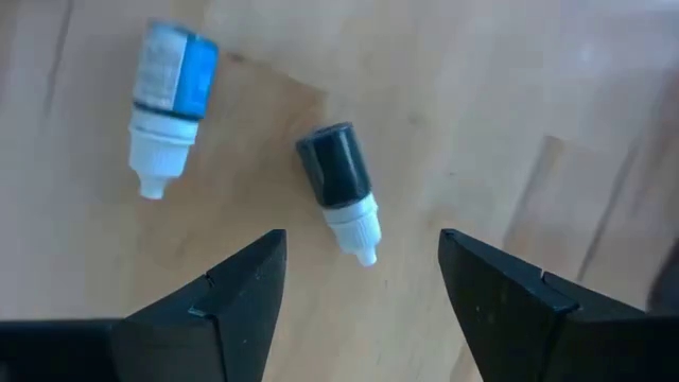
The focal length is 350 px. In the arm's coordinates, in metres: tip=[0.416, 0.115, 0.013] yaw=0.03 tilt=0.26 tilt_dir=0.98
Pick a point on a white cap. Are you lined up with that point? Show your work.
White cap: pixel (353, 225)
Going straight down, the gripper lands at: (368, 244)
Gap right in the image ≈ -0.006 m
Gap up in the image ≈ 0.007 m
Image right, in the arm's axes = (cos(yaw), sin(yaw)) = (cos(0.03), sin(0.03)) = (1.000, 0.030)
Image up, in the arm's axes = (-sin(yaw), cos(yaw)) = (-0.030, 1.000)
Move = gap right * image right + gap up * image up = -0.006 * (1.000, 0.030) + 0.007 * (-0.030, 1.000) = (-0.006, 0.007) m
New position = tip + move = (0.416, 0.115) + (-0.006, 0.007) = (0.410, 0.122) m
Length of the move = sqrt((-0.006)^2 + 0.007^2) = 0.009 m
Lined up (within 0.02 m)? 0.009 < 0.02, so yes
